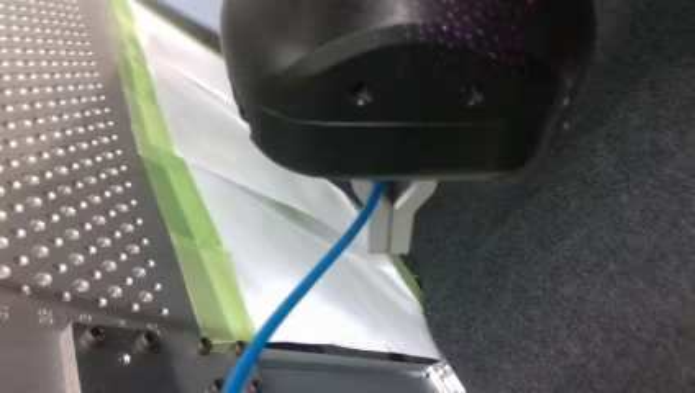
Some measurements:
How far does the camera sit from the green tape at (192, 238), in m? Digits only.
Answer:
0.388
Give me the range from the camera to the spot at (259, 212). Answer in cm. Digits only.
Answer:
52.0
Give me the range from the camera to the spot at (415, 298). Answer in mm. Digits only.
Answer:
700
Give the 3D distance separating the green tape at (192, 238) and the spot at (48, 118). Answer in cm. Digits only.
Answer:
13.4
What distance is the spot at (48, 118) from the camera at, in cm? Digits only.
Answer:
36.4
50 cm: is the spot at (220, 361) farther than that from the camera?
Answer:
no
